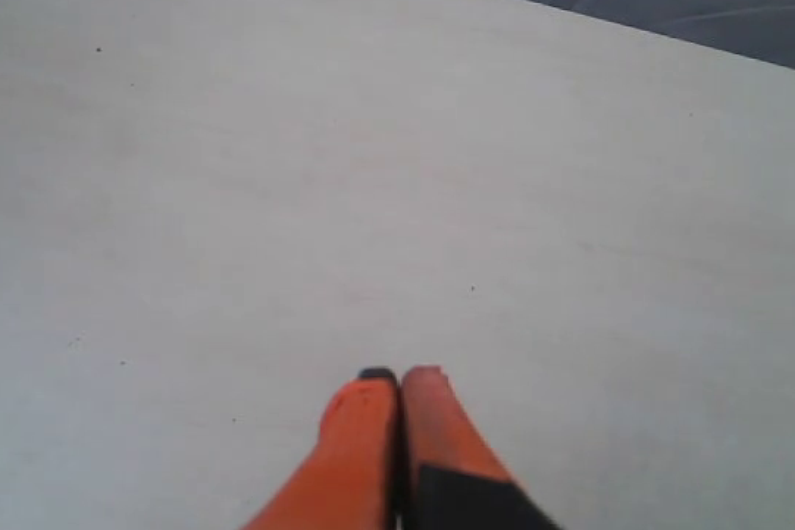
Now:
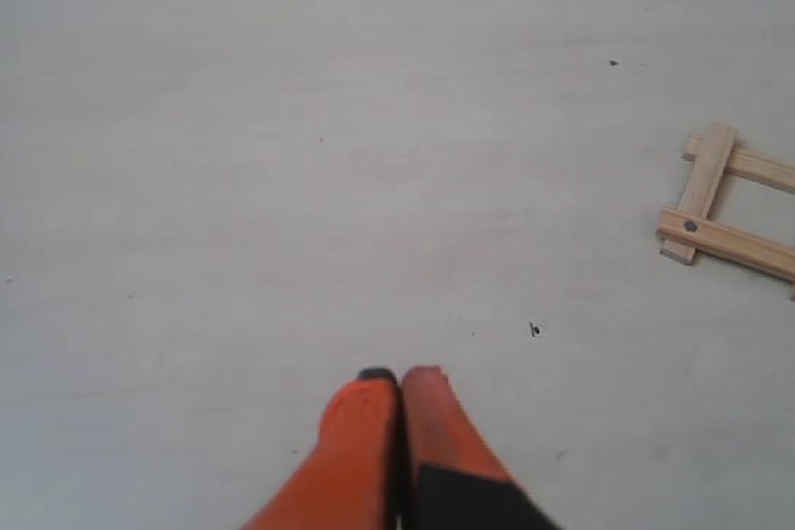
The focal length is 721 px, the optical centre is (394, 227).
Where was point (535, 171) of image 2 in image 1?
[699, 401]
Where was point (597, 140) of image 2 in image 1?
[778, 382]
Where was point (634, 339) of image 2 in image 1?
out of view
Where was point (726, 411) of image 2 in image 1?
out of view
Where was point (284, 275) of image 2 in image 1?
hidden
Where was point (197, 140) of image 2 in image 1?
[347, 252]
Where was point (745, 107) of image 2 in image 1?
out of view
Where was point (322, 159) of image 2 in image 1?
[469, 313]
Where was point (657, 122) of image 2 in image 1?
out of view
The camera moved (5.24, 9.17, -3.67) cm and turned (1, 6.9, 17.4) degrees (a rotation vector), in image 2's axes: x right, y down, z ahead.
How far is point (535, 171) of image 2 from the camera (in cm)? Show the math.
Match in image 1: (699, 401)
Lens distortion: small
Without the rotation = (699, 401) rotated by (-1, -6.9, -17.4) degrees = (641, 324)
Disparity in y = 324 - 171 = 153 px
Pixels from centre = 324 - 227 = 97 px
Depth = (focal length * move down - pixels from centre * move ahead) / disparity = (721 * 9.17 - 97 * (-3.67)) / 153 = (6611.57 - (-355.99)) / 153 = 6967.56 / 153 = 45.5 cm
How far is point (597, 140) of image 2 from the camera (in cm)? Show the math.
Match in image 1: (778, 382)
Lens distortion: small
Without the rotation = (778, 382) rotated by (-1, -6.9, -17.4) degrees = (703, 283)
Disparity in y = 283 - 140 = 143 px
Pixels from centre = 283 - 227 = 56 px
Depth = (focal length * move down - pixels from centre * move ahead) / disparity = (721 * 9.17 - 56 * (-3.67)) / 143 = (6611.57 - (-205.52)) / 143 = 6817.09 / 143 = 47.7 cm
